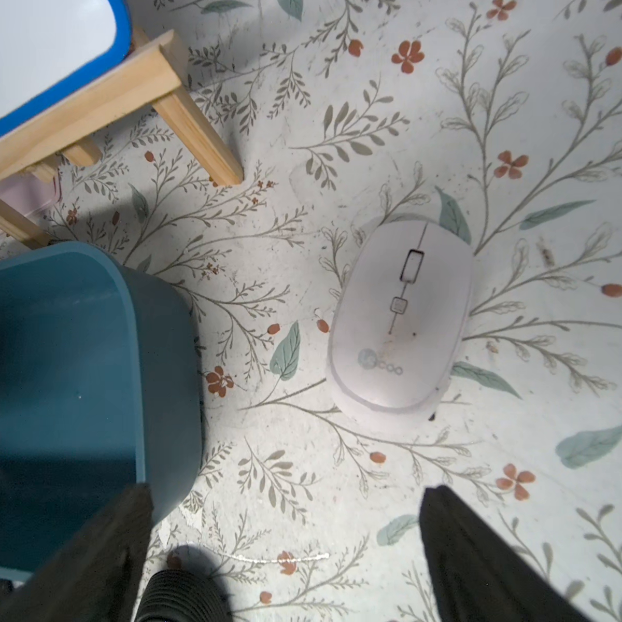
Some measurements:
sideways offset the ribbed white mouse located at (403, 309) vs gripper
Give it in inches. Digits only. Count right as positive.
+2.0
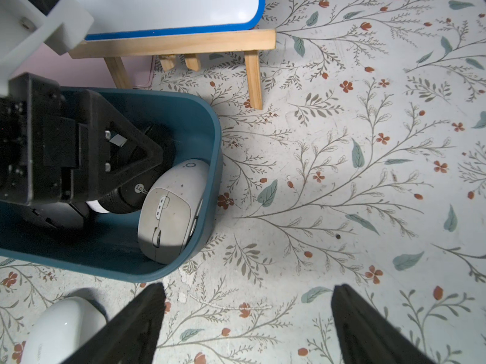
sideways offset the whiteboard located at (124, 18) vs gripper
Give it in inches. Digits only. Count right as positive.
-5.0
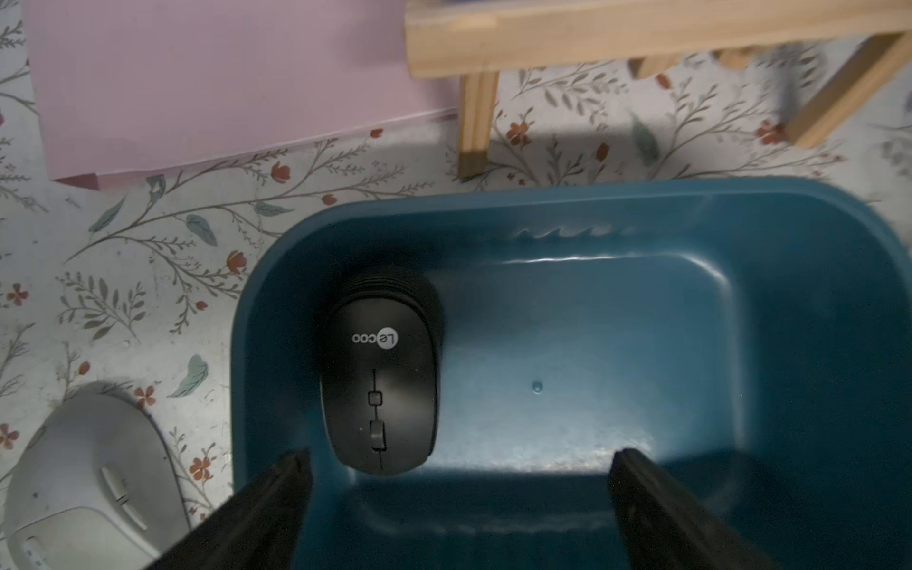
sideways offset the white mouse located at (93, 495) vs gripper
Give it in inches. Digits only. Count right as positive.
-6.6
